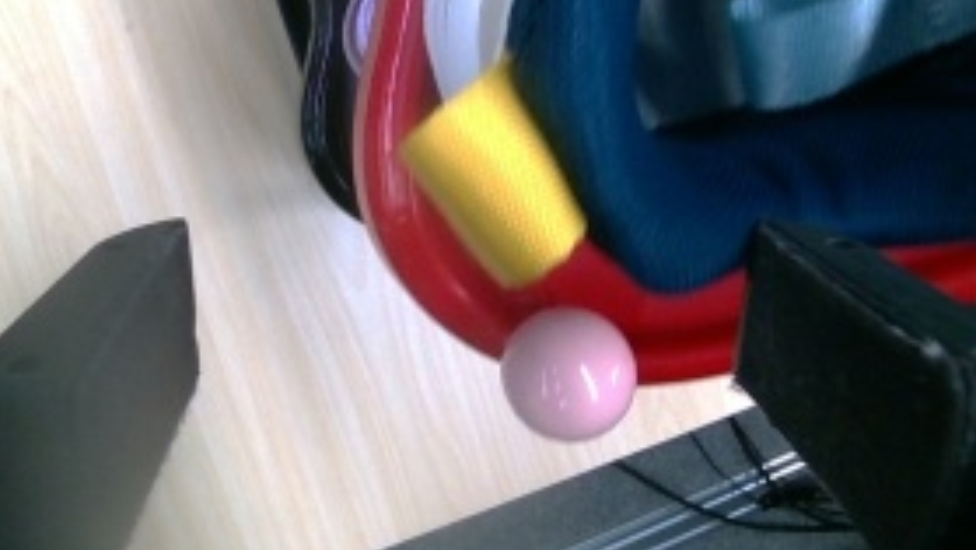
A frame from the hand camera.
1. Width across the pink knob @ (568, 380), please. Measure in mm.
30 mm.
